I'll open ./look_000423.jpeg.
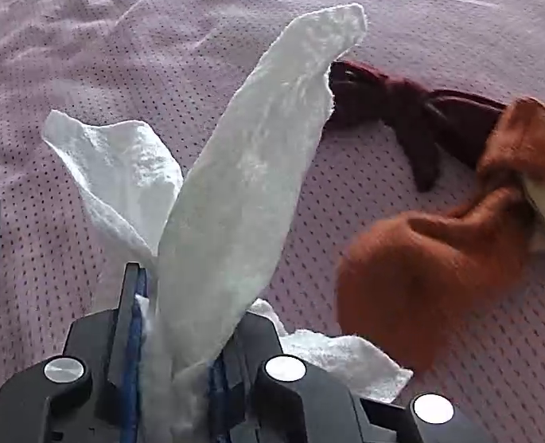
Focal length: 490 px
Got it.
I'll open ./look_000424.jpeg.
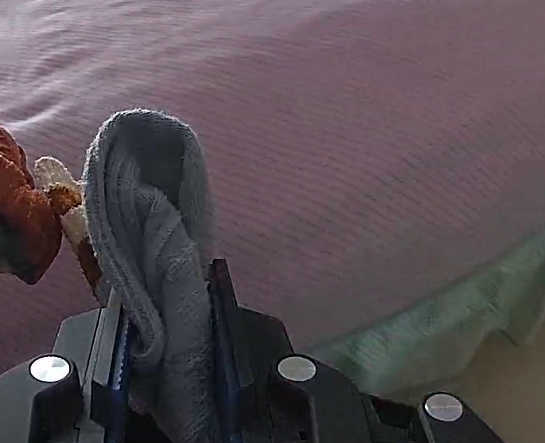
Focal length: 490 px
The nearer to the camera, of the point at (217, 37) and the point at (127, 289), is the point at (127, 289).
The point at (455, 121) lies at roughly 243 millimeters from the camera.
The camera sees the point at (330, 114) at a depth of 239 millimeters.
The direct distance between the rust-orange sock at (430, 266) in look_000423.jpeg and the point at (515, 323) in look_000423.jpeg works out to 54 millimeters.
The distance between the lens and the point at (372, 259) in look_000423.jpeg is 133 millimeters.
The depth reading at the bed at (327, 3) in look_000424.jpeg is 281 millimeters.
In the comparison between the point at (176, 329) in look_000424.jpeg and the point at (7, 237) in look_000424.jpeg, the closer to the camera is the point at (176, 329) in look_000424.jpeg.
